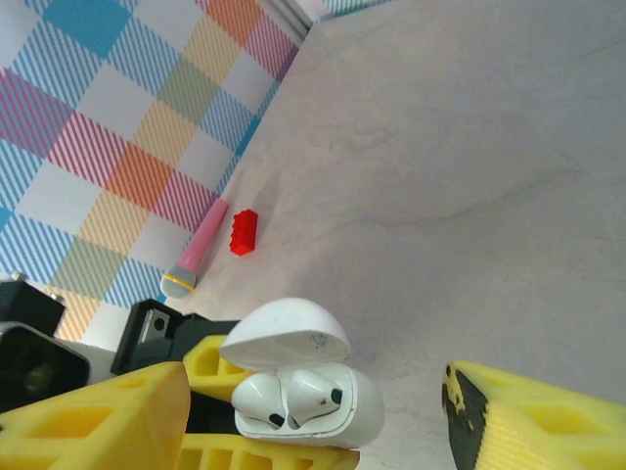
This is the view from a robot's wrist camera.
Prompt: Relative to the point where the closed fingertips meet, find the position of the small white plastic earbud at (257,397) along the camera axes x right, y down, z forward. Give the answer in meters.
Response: [-0.017, 0.014, 0.025]

